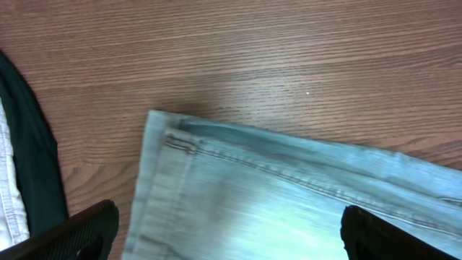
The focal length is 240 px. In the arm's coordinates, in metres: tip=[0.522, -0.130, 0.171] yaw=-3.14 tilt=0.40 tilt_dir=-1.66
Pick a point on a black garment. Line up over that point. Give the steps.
Black garment: pixel (32, 140)
Going straight down, the gripper lands at: (225, 151)
Gap right in the image ≈ -0.213 m
Gap up in the image ≈ 0.011 m
Image right, in the arm's axes = (cos(yaw), sin(yaw)) = (cos(-3.14), sin(-3.14)) = (-1.000, -0.002)
Image up, in the arm's axes = (-sin(yaw), cos(yaw)) = (0.002, -1.000)
Move = gap right * image right + gap up * image up = -0.213 * (-1.000, -0.002) + 0.011 * (0.002, -1.000) = (0.213, -0.011) m
Goal = tip + move = (0.522, -0.130) + (0.213, -0.011) = (0.735, -0.141) m
Distance to move = sqrt(0.213^2 + (-0.011)^2) = 0.213 m
Lined up already (within 0.02 m)? 0.213 >= 0.02, so no
